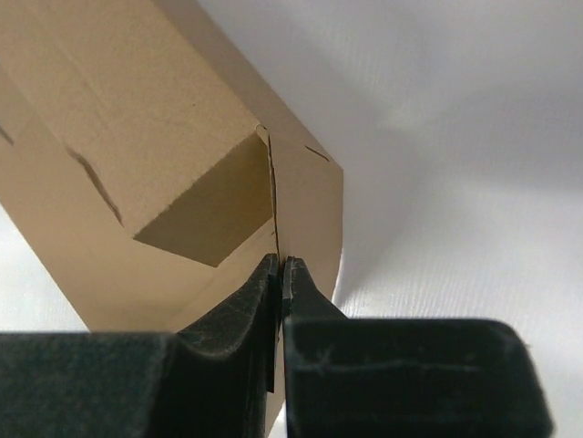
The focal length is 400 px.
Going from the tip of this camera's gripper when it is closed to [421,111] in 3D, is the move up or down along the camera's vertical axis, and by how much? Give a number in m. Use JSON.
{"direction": "up", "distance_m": 0.095}

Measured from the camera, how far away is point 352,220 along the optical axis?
0.306 meters

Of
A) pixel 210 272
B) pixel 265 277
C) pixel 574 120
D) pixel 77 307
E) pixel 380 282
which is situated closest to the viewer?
pixel 265 277

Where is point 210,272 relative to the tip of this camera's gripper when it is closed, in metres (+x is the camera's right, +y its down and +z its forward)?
(-0.067, 0.028, 0.194)

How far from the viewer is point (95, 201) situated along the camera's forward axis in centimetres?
37.7

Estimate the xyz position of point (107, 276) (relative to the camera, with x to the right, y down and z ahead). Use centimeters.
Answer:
(-17.8, 5.6, 38.7)

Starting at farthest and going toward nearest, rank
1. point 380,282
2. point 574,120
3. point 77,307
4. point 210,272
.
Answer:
point 77,307 → point 210,272 → point 380,282 → point 574,120

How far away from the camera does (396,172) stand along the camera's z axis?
29.1 cm

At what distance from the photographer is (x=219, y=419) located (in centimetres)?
5.0

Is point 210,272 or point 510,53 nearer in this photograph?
point 510,53

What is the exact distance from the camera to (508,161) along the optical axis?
26.4 centimetres

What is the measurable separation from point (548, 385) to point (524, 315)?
0.053m

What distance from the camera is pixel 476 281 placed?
280mm

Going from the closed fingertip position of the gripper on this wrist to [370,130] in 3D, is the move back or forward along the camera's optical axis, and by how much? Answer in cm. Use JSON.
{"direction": "forward", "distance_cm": 14.4}

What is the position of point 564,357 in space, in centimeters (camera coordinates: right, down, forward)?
(18.9, 9.5, 26.6)

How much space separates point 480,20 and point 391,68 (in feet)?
0.213

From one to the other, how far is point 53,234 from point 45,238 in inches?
0.56

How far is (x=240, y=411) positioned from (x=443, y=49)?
281 millimetres

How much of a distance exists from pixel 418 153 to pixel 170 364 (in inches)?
10.92

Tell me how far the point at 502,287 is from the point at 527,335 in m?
0.038

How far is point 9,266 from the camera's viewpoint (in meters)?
0.443

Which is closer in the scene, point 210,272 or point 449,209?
point 449,209

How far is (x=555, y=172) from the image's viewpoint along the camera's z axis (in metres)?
0.255

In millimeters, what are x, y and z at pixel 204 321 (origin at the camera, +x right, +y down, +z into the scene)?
(-19, 22, 87)

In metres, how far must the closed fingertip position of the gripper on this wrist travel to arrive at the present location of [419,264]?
0.174

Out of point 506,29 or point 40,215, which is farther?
point 40,215

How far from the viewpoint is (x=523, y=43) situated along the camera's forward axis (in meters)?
0.254
